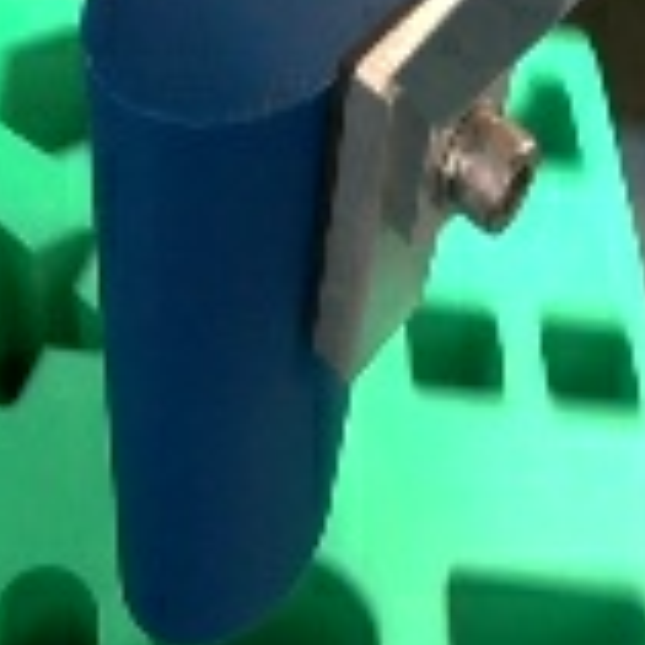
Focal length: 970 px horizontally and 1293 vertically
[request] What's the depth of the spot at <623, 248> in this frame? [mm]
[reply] 313 mm
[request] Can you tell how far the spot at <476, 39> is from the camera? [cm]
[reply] 11.1 cm
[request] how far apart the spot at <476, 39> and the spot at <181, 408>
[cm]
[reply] 5.5 cm
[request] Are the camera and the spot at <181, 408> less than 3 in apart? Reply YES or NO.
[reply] NO
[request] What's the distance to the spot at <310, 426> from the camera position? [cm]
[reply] 14.9 cm
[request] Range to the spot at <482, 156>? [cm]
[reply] 11.2 cm
